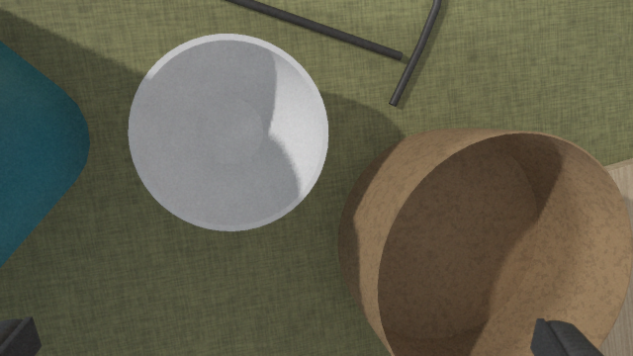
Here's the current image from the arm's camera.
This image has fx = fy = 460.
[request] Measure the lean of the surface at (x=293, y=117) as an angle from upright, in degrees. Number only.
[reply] 34
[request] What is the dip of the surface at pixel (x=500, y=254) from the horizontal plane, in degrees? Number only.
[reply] 0
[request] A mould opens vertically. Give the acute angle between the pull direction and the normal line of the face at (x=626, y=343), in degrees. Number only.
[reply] 0
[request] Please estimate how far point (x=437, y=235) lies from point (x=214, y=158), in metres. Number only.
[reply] 0.147
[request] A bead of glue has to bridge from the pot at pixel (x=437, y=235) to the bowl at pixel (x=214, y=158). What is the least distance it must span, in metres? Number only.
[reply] 0.033
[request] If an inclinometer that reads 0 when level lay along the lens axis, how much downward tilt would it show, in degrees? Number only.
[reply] 75
